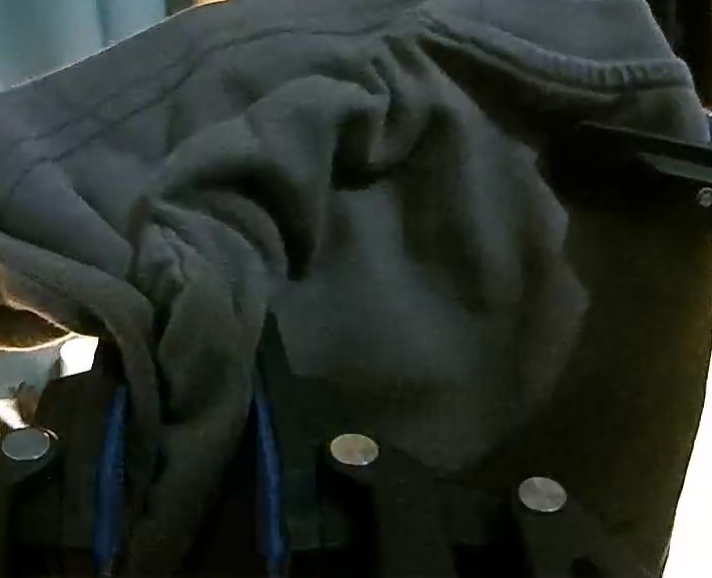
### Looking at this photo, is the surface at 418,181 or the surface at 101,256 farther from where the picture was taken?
The surface at 418,181

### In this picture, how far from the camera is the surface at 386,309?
Around 12.5 cm

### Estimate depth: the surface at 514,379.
Around 13.7 cm

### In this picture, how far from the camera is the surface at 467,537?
Around 7.4 cm

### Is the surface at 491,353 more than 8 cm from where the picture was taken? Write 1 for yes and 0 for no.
1

